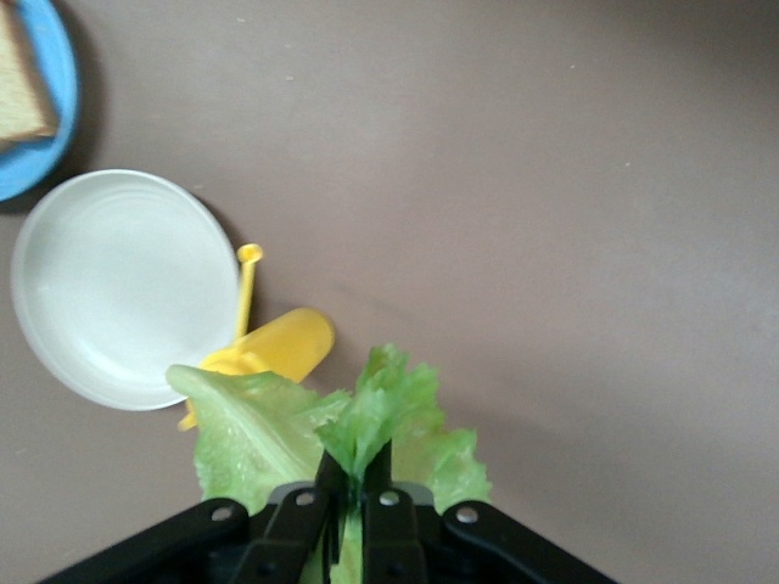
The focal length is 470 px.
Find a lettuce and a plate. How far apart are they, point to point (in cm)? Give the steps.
Lettuce: at (265, 426), depth ≈ 15.6 cm
Plate: at (125, 267), depth ≈ 39.2 cm
Difference across the image ≈ 19.3 cm
Depth difference = 39.2 - 15.6 = 23.6 cm
Straight-line distance = √(difference across the image² + depth difference²) = √(19.3² + 23.6²) = 30.5 cm
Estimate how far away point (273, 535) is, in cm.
10.0
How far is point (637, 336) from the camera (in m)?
0.361
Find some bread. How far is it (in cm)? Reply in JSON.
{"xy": [28, 118], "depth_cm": 36.6}
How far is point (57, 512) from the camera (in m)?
0.444
